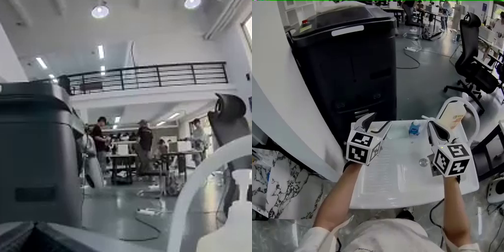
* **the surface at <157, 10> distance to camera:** 579 centimeters
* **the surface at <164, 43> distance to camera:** 617 centimeters
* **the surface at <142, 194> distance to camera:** 369 centimeters
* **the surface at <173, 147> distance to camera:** 546 centimeters
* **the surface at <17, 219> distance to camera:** 41 centimeters
